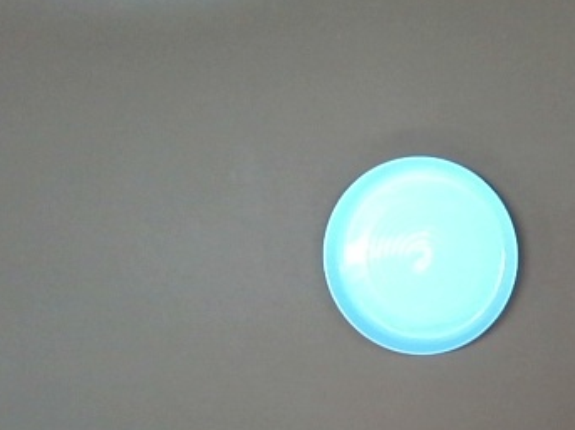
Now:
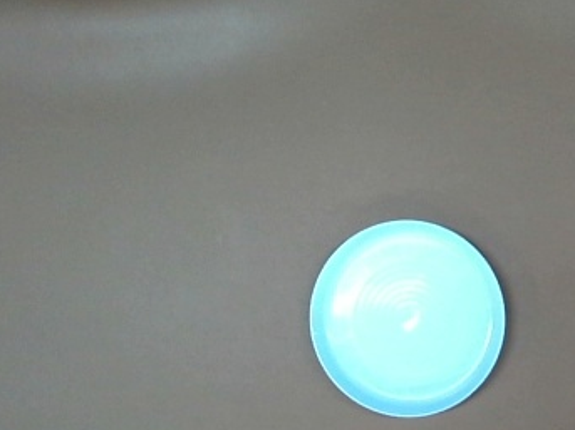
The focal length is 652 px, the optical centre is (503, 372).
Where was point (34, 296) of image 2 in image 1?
[49, 232]
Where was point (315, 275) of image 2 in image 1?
[329, 212]
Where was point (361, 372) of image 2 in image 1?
[374, 309]
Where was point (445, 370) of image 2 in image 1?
[457, 309]
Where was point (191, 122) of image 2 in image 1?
[203, 55]
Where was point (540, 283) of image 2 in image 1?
[553, 222]
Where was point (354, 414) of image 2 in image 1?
[367, 351]
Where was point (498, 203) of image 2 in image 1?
[512, 140]
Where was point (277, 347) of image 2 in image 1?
[291, 284]
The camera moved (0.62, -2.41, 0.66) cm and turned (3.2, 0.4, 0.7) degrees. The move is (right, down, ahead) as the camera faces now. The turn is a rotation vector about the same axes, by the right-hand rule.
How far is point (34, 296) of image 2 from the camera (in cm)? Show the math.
Same point in image 1: (49, 232)
Lens distortion: too large to triangulate
Depth by eye ≈ 63.8 cm
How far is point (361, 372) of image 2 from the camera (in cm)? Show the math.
Same point in image 1: (374, 309)
Lens distortion: small
With the camera's turn undone = (374, 309) rotated by (-3.2, -0.4, -0.7) degrees = (369, 347)
Parallax in y = 347 - 372 = -25 px
Pixels from centre = 347 - 372 = -25 px
Depth = (focal length * move down - pixels from centre * move ahead) / parallax = (652 * (-2.41) - (-25) * 0.66) / (-25) = (-1571.32 - (-16.5)) / (-25) = -1554.82 / (-25) = 62.2 cm
